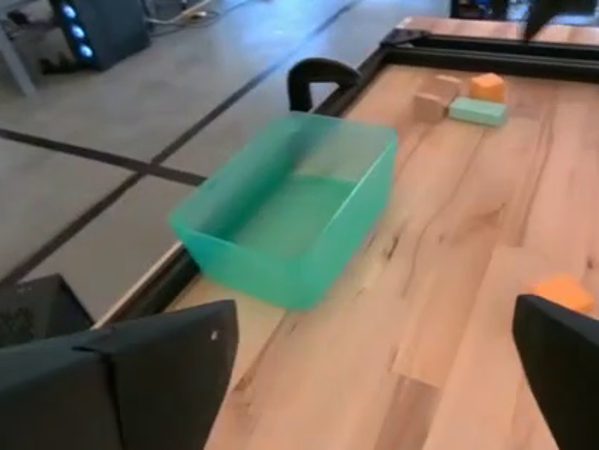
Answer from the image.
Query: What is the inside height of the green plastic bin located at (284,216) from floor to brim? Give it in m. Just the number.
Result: 0.065
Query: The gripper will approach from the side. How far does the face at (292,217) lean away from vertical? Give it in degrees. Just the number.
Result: 89
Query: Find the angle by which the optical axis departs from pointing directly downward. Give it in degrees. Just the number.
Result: 50
